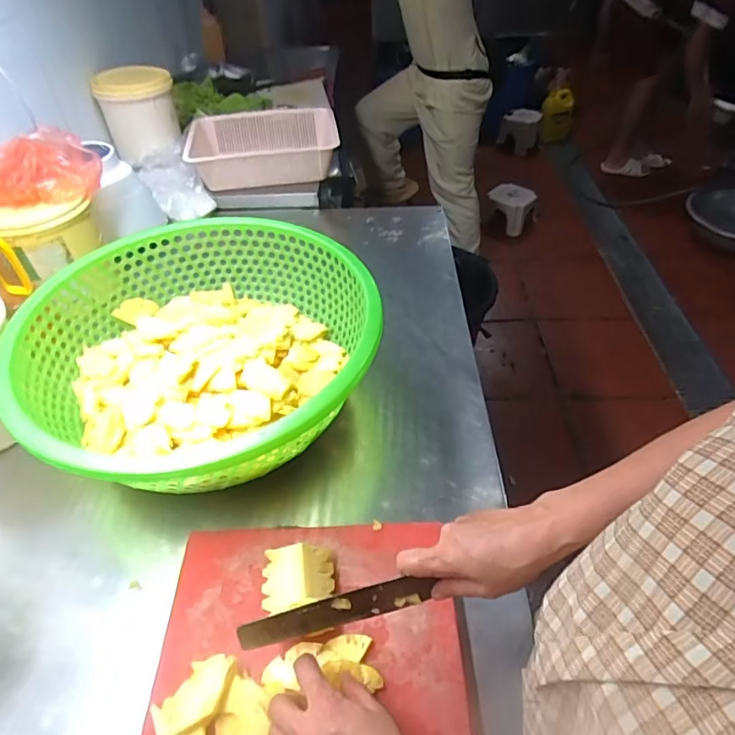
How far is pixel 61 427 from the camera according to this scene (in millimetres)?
649

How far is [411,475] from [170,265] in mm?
501

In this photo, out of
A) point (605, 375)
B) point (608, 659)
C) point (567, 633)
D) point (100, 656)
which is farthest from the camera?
point (605, 375)

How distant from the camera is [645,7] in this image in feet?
6.92

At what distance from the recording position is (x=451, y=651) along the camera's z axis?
51.0cm

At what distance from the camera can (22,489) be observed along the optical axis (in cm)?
68.3

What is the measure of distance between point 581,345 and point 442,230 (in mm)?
1119

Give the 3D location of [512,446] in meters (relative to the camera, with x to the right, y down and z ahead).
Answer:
(0.475, 0.254, 1.673)

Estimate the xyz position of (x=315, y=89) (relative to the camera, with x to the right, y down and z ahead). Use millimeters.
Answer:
(-155, -834, 1490)

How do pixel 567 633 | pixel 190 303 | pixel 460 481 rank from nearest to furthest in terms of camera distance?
pixel 567 633, pixel 460 481, pixel 190 303

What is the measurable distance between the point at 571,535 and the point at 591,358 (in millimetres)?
1629

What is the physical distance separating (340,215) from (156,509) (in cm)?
71.3

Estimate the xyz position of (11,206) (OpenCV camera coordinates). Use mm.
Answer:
(-551, -251, 782)

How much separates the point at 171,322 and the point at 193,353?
0.12m

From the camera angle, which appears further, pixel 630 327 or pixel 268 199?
pixel 630 327

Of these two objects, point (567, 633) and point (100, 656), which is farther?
point (100, 656)

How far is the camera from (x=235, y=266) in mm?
837

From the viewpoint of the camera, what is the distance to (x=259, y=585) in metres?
0.56

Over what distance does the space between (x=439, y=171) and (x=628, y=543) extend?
1.72 metres

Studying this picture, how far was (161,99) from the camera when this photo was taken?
1.11 meters

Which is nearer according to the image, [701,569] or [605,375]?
[701,569]

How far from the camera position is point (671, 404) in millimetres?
1740

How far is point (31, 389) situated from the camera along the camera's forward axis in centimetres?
62.4
